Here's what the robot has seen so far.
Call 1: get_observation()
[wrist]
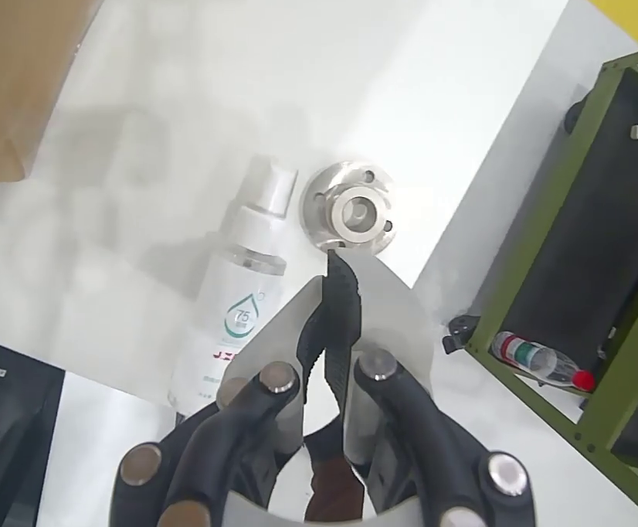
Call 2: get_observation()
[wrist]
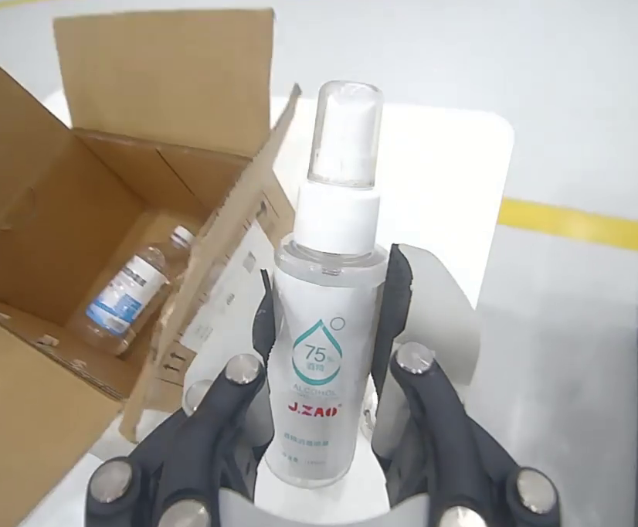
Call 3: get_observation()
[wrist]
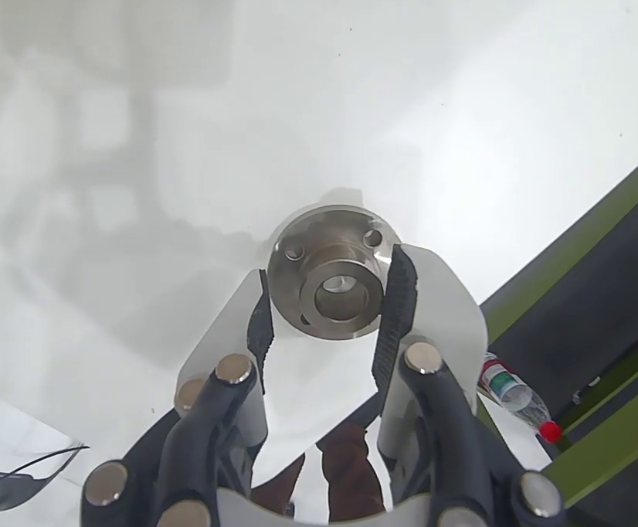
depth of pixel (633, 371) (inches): 30.0
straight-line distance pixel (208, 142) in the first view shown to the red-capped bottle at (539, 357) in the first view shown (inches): 29.2
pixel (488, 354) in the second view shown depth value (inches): 37.1
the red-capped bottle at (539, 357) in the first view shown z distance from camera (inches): 27.6
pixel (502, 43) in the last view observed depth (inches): 4.8
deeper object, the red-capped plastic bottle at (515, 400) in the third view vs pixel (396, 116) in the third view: red-capped plastic bottle at (515, 400) in the third view
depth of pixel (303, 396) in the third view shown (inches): 7.0
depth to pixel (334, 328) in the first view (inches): 4.6
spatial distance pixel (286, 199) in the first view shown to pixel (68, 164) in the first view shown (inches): 4.7
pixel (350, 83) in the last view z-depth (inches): 5.0
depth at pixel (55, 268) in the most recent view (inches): 6.2
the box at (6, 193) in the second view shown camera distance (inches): 17.2
